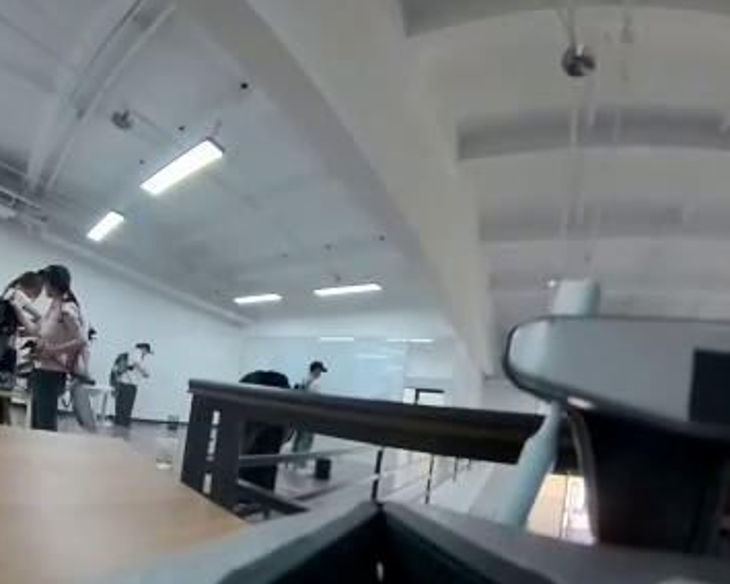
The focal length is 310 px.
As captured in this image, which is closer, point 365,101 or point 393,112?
point 365,101

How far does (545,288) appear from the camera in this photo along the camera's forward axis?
180.21 inches

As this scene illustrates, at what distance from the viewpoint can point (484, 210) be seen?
3714 millimetres

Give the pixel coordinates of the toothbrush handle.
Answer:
(539, 457)

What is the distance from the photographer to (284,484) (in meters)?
2.449

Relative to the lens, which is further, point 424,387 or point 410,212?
point 424,387

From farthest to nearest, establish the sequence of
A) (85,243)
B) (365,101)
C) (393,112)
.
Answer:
(85,243)
(393,112)
(365,101)

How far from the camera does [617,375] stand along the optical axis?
0.233ft

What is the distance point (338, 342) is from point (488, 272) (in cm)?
266.8

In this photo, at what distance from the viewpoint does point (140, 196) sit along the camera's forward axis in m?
3.736

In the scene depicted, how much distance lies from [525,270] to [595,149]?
8.294 feet

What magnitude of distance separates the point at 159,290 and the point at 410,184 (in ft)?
14.964

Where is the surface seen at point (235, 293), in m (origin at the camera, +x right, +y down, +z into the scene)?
(-2.425, -0.031, 5.603)

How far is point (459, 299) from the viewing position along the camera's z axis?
3062 millimetres

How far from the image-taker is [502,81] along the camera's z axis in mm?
2210

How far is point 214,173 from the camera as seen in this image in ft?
11.320

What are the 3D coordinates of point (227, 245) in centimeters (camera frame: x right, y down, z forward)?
(-223.4, -80.7, 488.3)

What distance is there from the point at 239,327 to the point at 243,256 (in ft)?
4.395
